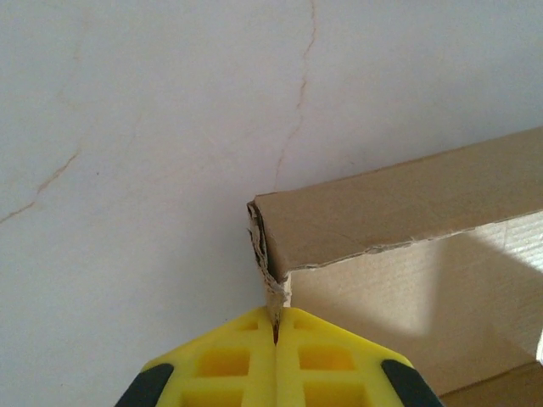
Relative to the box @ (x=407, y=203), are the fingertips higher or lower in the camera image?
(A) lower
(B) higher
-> (A) lower
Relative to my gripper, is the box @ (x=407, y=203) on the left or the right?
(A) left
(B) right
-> (B) right
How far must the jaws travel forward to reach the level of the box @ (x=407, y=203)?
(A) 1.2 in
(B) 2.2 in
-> (A) 1.2 in
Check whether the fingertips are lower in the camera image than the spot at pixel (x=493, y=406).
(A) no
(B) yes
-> (A) no
